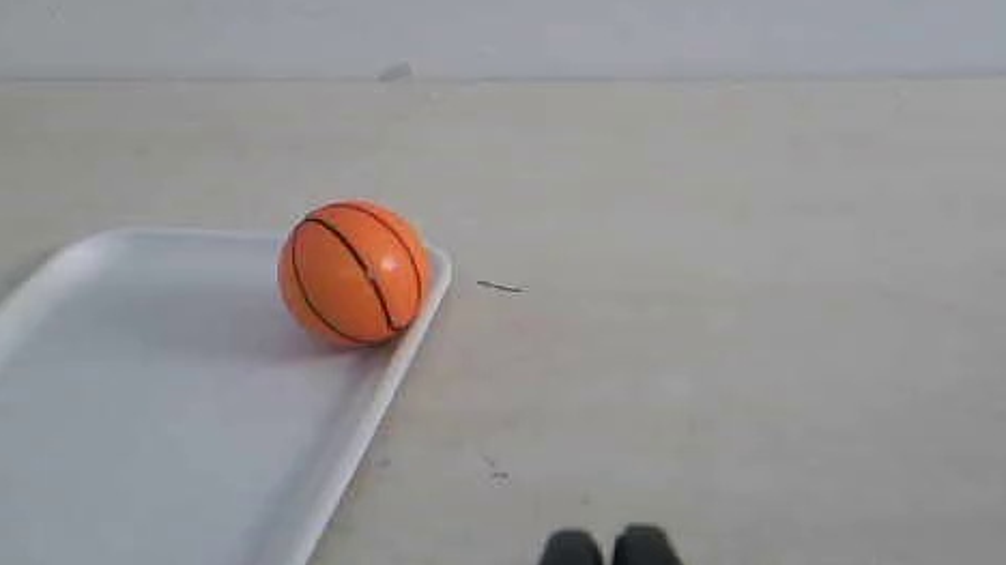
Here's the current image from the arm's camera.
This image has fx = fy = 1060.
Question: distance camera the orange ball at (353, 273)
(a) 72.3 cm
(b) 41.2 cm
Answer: (b)

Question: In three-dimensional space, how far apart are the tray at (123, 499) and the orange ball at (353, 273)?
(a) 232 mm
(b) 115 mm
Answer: (b)

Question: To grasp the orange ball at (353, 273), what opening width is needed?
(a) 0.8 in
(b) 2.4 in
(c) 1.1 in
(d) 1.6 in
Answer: (b)

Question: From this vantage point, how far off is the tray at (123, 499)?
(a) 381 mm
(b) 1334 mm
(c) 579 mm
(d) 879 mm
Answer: (a)

